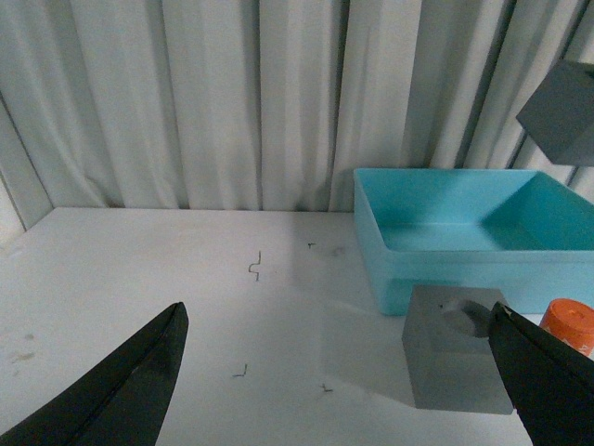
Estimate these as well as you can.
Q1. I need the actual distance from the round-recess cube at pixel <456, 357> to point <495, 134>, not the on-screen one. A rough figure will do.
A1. 423 mm

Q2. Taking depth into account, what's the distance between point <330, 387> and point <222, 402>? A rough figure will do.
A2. 108 mm

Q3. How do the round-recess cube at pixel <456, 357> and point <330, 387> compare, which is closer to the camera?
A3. the round-recess cube at pixel <456, 357>

